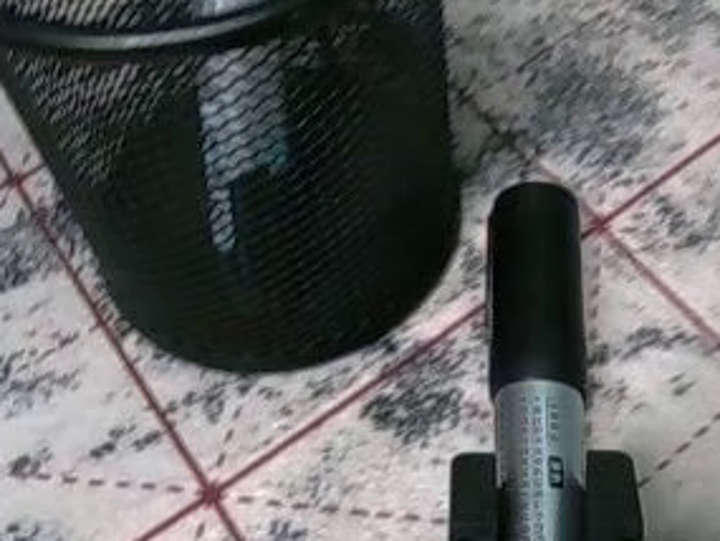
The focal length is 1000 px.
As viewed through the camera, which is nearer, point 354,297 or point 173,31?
point 173,31

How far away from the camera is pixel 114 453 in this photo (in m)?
0.212

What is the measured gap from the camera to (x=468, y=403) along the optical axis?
208 millimetres

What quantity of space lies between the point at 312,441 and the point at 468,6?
0.431 ft

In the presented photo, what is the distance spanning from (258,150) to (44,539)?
9.3 cm

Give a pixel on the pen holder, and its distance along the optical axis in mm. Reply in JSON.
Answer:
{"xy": [312, 195], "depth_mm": 174}

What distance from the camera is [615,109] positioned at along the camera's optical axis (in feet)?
0.803

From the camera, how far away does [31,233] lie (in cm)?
24.7

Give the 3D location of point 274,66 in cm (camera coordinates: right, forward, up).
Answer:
(-1.2, 14.6, 3.0)

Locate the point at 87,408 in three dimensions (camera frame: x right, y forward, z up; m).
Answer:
(-0.055, 0.219, -0.028)

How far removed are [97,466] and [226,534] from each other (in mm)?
31

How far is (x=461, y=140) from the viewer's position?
0.247m

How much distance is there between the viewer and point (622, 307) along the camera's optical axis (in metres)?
0.215

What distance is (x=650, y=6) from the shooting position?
264 millimetres

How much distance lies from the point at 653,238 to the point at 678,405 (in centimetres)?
4.1

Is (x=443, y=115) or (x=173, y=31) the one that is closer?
(x=173, y=31)

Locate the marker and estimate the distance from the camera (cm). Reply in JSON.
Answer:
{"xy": [531, 370], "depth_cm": 16.7}

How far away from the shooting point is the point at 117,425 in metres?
0.215

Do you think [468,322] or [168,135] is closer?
[168,135]
